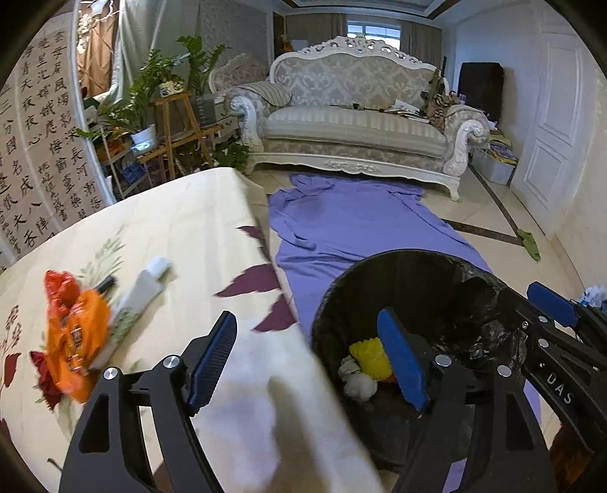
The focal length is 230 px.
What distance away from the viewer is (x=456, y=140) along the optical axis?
117.2cm

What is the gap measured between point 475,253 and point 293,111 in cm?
146.8

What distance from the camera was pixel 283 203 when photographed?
4.532 feet

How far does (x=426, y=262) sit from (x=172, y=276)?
1.007 ft

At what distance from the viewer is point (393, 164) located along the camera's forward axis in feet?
4.66

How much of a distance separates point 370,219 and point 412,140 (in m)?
0.62

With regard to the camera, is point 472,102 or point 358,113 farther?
point 472,102

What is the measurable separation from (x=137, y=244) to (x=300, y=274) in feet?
2.65

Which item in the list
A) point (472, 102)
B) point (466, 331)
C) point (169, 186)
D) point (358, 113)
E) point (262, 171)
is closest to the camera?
point (466, 331)

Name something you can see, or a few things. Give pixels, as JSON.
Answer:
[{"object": "orange wrapper", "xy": [76, 341]}]

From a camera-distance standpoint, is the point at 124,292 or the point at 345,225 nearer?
the point at 124,292

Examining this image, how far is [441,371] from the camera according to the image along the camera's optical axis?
0.06 metres

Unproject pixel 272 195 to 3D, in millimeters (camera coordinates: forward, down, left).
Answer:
(1454, -382, 216)

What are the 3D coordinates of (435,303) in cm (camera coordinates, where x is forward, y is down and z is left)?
(31.3, 7.4, -19.7)

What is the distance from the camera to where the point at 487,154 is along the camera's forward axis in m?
1.72

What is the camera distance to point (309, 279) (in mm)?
980

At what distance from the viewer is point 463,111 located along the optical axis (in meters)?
1.06

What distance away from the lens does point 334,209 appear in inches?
52.12
